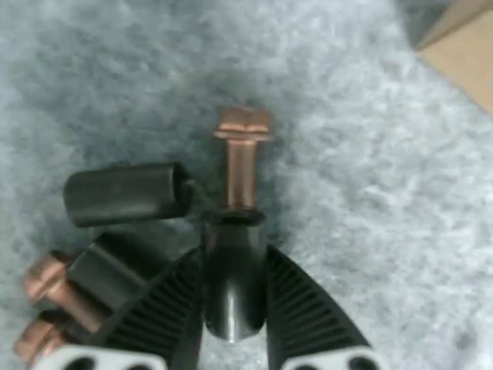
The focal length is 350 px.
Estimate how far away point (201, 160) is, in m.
0.112
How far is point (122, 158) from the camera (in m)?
0.113
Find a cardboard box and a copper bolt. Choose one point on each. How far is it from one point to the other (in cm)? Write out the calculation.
Cardboard box: at (456, 46), depth: about 9.3 cm
Copper bolt: at (243, 126), depth: about 9.1 cm
Offset across the image: about 6.1 cm
Depth offset = 9.3 - 9.1 = 0.2 cm
Total distance = sqrt(offset across the image^2 + depth offset^2) = sqrt(6.1^2 + 0.2^2) = 6.1 cm
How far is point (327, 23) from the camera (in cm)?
10.3
